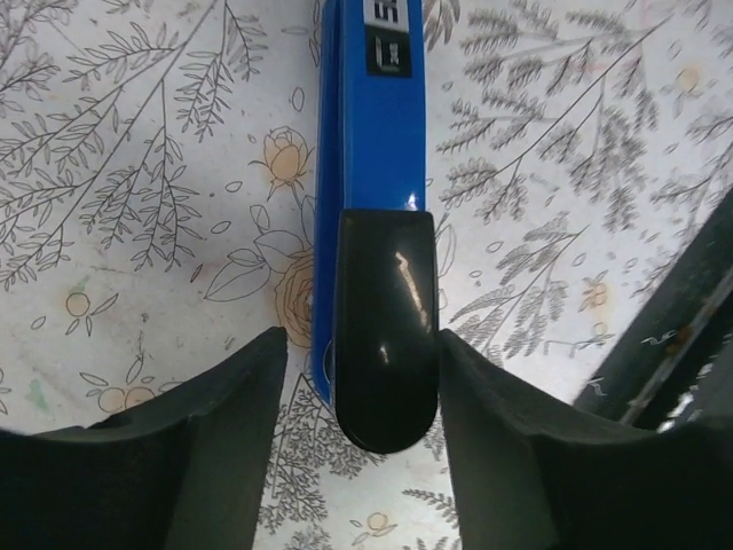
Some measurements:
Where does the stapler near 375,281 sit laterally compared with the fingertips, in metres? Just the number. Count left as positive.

-0.005

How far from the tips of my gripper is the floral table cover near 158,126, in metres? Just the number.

0.103

